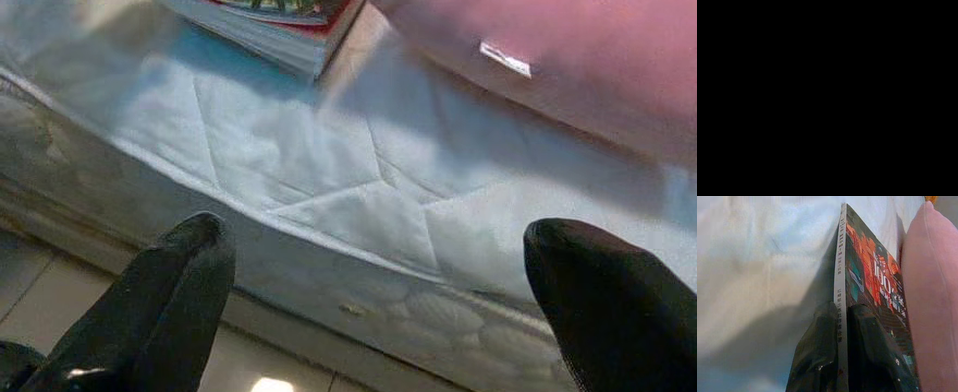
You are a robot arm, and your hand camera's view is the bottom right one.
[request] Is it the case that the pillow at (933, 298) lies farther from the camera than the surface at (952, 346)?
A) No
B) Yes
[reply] B
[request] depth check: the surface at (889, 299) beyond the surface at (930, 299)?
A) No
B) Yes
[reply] A
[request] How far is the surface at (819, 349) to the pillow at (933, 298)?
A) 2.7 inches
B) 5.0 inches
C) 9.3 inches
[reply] C
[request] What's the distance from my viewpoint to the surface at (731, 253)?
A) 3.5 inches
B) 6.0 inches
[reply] A
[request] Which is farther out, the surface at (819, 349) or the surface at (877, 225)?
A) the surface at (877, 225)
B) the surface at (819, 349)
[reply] A
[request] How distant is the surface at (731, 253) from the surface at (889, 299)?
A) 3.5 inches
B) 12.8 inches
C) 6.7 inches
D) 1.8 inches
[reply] C
